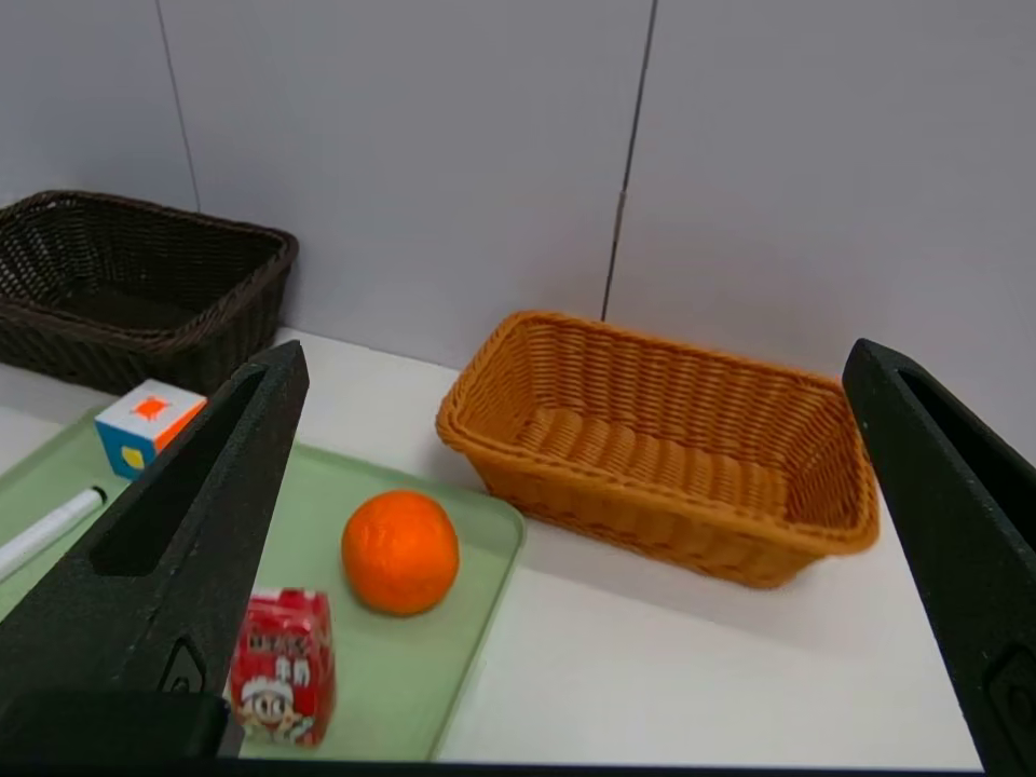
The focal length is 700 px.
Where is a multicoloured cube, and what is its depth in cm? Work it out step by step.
Pixel: (140, 422)
Endpoints: (107, 456), (173, 386)
Apparent span = sqrt((173 - 107)**2 + (456 - 386)**2) = 96 px
True span ~ 6.8 cm
Depth = focal length * true span / apparent span = 700 * 6.8 / 96 = 49.6 cm
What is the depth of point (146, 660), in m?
0.066
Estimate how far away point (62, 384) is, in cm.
60.7
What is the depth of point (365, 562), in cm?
40.9
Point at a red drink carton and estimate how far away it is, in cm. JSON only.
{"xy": [284, 651], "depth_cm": 33.7}
